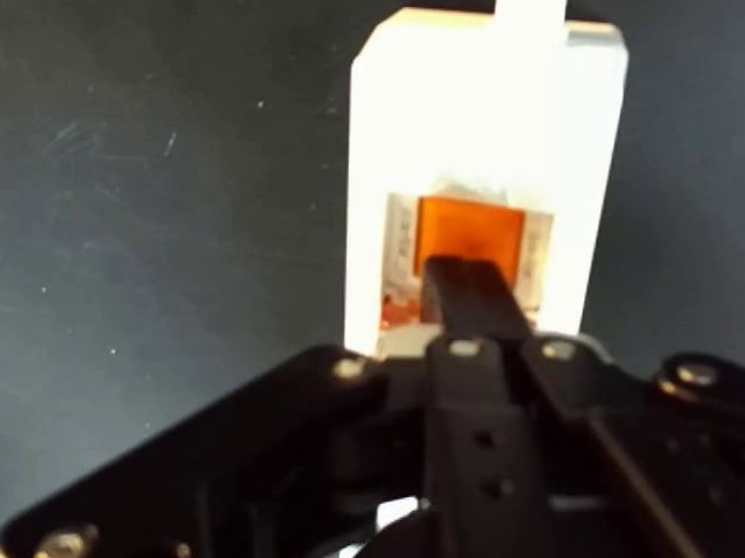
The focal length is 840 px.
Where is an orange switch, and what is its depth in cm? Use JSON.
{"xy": [472, 225], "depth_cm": 17.5}
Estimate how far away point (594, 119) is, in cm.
16.5
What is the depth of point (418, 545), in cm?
8.9
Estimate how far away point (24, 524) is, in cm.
8.9
